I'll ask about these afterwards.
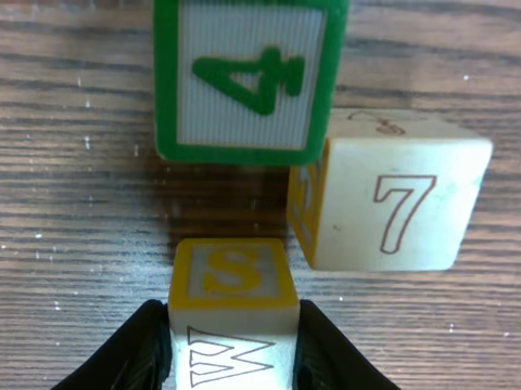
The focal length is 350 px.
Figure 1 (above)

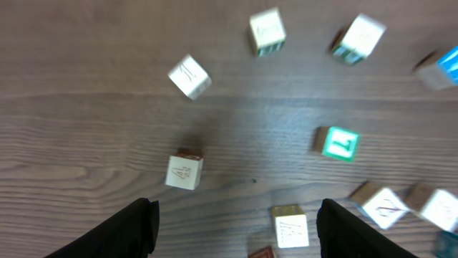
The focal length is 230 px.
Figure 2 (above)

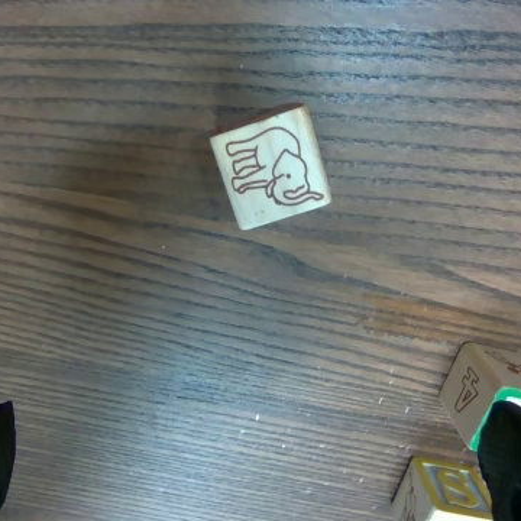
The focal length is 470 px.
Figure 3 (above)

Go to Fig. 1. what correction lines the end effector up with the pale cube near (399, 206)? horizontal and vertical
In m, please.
Right 0.035 metres and up 0.041 metres
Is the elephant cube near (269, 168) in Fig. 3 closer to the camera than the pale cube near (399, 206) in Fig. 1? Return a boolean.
False
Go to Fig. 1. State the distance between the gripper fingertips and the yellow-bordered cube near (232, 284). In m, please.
About 0.015 metres
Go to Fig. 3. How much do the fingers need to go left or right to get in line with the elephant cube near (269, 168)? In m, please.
Right 0.013 metres
